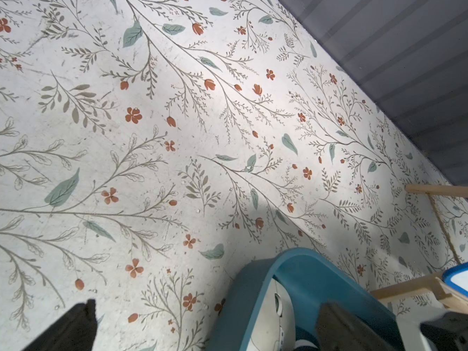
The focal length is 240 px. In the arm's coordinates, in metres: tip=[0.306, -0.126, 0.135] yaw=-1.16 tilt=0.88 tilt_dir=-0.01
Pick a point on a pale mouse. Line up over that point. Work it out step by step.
Pale mouse: at (268, 319)
Where the gripper would land: (140, 287)
Error right in the picture: about 0.101 m
Error up in the picture: about -0.026 m
Picture right, in the arm's axes = (cos(yaw), sin(yaw)) = (cos(-1.16), sin(-1.16)) = (0.399, -0.917)
Picture up, in the arm's axes = (-sin(yaw), cos(yaw)) = (0.917, 0.399)
Move = error right * picture right + error up * picture up = 0.101 * (0.399, -0.917) + (-0.026) * (0.917, 0.399) = (0.016, -0.103) m
Target = tip + move = (0.306, -0.126) + (0.016, -0.103) = (0.322, -0.229) m
Length of the move = sqrt(0.016^2 + (-0.103)^2) = 0.104 m
Already lined up (within 0.02 m)? 0.104 >= 0.02, so no
